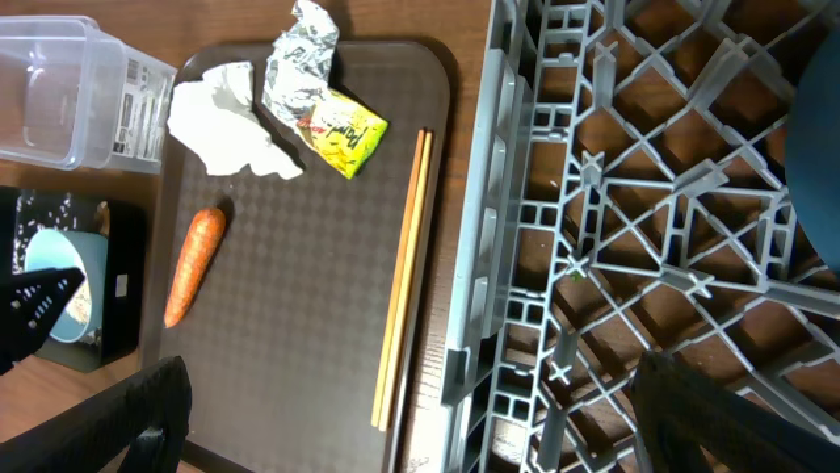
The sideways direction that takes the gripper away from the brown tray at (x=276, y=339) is right.
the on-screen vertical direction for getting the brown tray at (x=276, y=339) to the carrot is up
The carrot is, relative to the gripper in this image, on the left.
